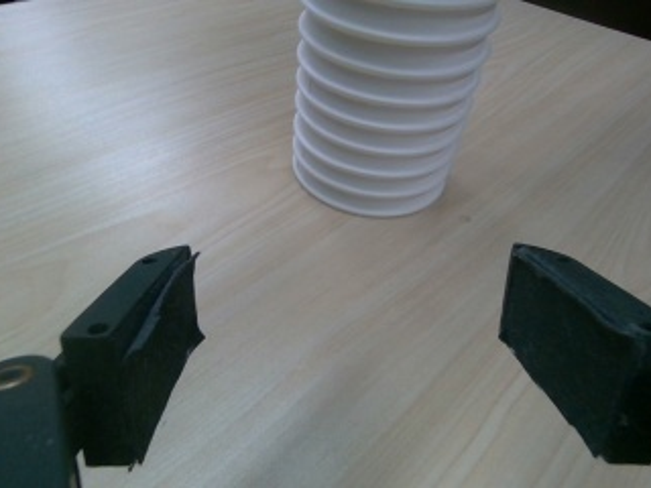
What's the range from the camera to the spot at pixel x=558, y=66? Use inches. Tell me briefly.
Seen from the camera, the spot at pixel x=558, y=66 lies at a depth of 15.4 in.
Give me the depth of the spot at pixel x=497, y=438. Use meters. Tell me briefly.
Seen from the camera, the spot at pixel x=497, y=438 lies at a depth of 0.157 m.
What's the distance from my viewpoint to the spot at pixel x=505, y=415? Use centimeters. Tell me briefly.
From the lens, the spot at pixel x=505, y=415 is about 16.3 cm away.
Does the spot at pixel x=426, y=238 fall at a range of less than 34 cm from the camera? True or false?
true
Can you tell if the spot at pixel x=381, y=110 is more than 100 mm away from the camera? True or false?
true
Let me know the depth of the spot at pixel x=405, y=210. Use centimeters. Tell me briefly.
In camera coordinates, the spot at pixel x=405, y=210 has a depth of 23.0 cm.
